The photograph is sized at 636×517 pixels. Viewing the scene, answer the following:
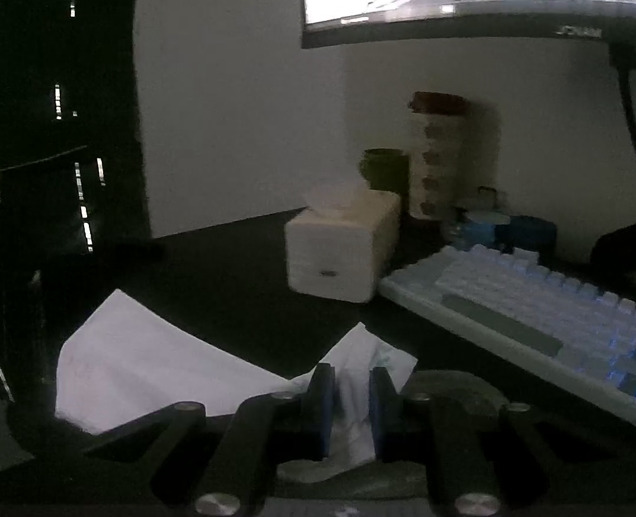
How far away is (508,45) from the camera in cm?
51.8

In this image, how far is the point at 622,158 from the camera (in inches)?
16.76

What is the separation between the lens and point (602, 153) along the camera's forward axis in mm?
447

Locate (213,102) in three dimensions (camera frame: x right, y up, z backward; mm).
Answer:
(-264, 387, -1036)

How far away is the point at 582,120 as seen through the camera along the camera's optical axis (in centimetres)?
45.8

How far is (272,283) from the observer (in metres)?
0.47

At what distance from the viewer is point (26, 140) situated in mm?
1037

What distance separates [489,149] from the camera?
58.9 centimetres

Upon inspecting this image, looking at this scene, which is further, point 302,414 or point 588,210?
point 588,210

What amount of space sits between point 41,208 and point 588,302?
1.32 meters

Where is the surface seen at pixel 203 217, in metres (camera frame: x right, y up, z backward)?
(-0.310, 0.111, -1.172)

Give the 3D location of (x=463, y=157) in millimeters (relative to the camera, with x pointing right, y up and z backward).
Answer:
(217, 154, -632)

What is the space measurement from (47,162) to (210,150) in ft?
1.68

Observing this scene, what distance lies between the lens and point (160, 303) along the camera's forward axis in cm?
43.1

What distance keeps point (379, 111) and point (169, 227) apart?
0.77 meters

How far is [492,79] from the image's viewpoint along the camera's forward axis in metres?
0.56

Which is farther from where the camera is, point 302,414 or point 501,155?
point 501,155

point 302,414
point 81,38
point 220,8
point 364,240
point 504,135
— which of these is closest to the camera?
point 302,414

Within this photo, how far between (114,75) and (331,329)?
1.14m

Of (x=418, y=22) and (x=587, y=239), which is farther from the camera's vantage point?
(x=587, y=239)

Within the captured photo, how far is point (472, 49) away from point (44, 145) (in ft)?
3.72

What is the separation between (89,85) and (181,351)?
49.42 inches

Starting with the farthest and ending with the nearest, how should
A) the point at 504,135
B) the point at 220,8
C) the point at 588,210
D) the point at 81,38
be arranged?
the point at 81,38 → the point at 220,8 → the point at 504,135 → the point at 588,210
